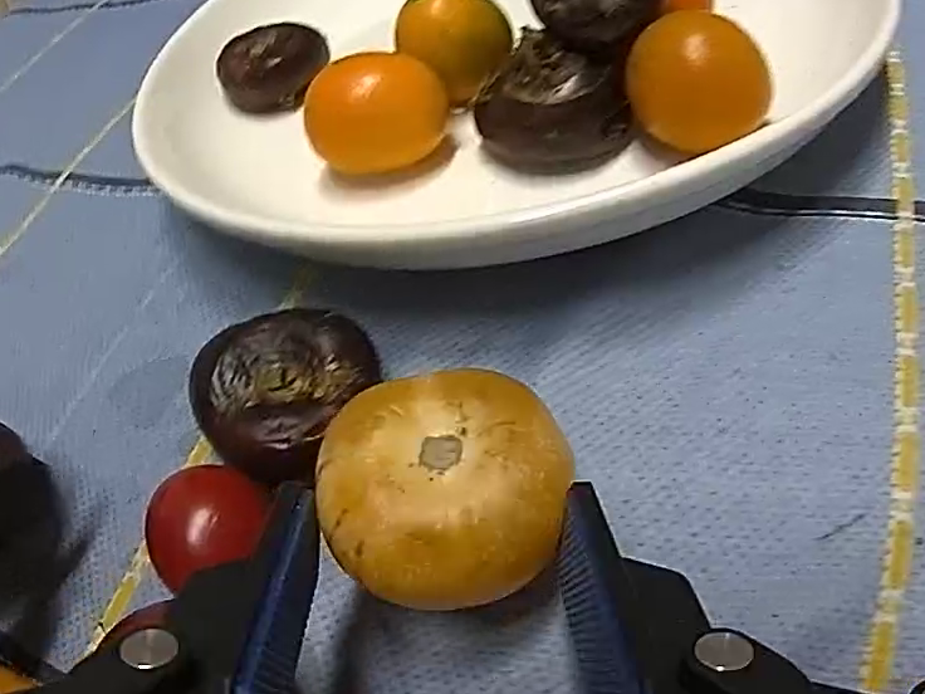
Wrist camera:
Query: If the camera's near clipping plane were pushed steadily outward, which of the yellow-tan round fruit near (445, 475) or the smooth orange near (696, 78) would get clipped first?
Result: The yellow-tan round fruit.
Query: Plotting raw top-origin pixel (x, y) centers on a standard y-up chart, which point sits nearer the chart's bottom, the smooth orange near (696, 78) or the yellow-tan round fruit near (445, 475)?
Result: The smooth orange.
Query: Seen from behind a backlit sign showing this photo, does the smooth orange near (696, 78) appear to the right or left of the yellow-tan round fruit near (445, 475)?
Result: Left.
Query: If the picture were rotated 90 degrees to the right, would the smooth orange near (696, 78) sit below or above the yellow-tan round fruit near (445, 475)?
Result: Below.
